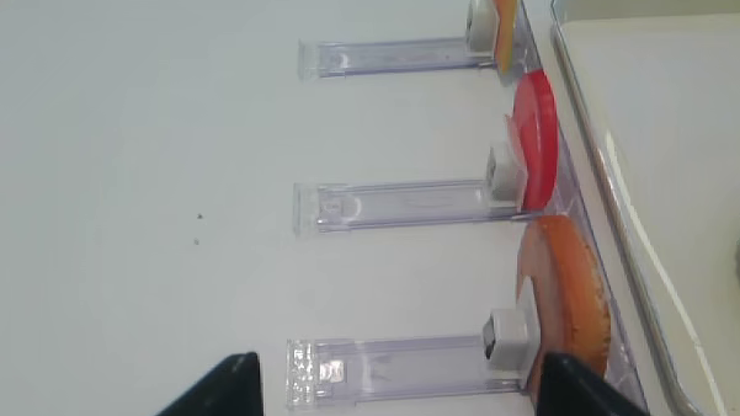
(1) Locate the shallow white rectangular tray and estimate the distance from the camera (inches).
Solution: (690, 154), 16.4 inches
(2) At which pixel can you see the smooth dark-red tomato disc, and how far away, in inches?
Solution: (536, 154), 13.4 inches
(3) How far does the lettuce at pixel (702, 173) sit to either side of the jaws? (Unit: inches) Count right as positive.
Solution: No lettuce visible
